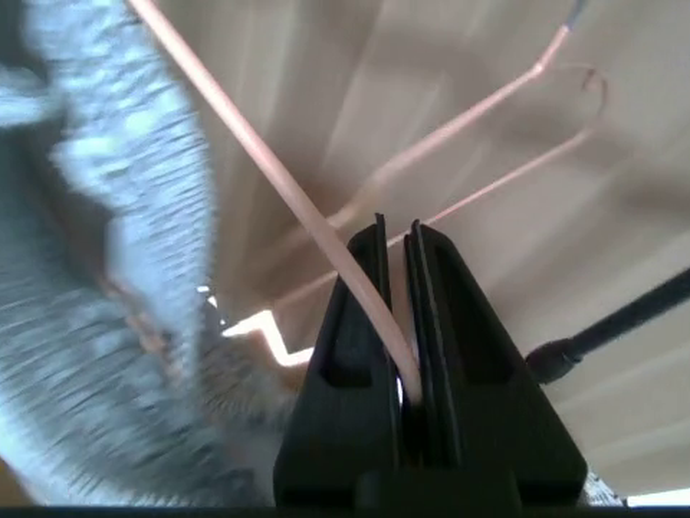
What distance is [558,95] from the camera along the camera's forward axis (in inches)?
18.79

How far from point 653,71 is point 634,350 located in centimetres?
52.4

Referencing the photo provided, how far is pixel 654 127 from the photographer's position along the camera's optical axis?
47.5 cm

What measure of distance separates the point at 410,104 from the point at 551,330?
480 millimetres

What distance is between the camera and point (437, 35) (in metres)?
0.455

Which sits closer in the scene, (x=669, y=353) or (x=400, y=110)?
(x=400, y=110)

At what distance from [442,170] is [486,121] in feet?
0.301

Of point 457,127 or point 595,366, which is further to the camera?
point 595,366

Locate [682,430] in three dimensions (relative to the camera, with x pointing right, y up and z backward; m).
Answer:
(0.657, -0.335, -0.871)

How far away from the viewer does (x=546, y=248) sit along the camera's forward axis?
64.4 centimetres

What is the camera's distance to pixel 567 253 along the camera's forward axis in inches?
25.38

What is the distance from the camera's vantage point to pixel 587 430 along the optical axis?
99.5 cm

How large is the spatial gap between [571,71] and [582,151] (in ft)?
0.336

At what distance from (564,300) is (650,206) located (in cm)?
21.3

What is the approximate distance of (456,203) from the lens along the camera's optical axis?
2.080 feet

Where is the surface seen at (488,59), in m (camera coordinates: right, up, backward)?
(0.145, 0.201, -0.464)

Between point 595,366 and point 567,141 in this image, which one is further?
point 595,366

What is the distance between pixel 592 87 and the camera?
461mm

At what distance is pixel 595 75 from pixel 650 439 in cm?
82.6

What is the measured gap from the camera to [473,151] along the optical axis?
1.838 feet

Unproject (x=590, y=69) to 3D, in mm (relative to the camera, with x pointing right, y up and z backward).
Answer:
(243, 188, -450)
